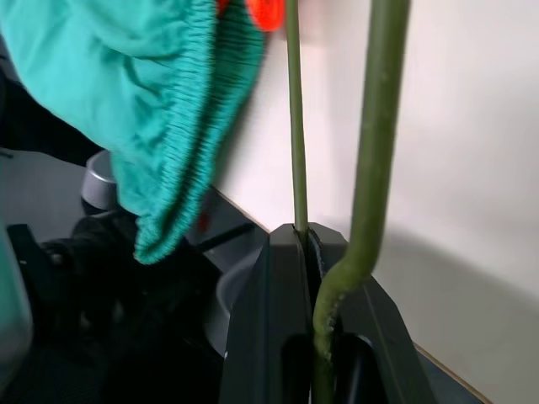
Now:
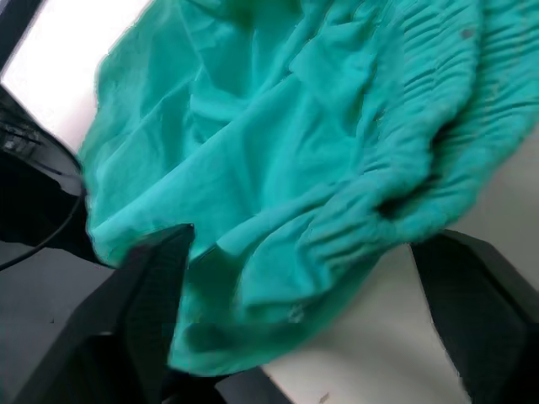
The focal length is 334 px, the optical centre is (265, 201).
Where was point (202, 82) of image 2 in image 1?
out of view
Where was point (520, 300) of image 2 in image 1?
on the gripper
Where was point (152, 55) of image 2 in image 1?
out of view
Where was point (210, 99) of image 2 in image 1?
out of view
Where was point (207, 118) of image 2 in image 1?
out of view
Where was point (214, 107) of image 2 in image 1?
out of view
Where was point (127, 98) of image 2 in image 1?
out of view
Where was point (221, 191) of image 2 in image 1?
out of view
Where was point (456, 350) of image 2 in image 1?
on the gripper
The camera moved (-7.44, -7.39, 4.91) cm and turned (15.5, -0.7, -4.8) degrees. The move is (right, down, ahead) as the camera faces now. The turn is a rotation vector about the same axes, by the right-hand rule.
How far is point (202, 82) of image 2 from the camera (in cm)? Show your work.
Match in image 1: out of view, so can't triangulate
Depth ≈ 14.7 cm
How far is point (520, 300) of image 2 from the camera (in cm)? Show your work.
Match in image 1: it moves with the camera, so can't triangulate
Depth ≈ 6.2 cm
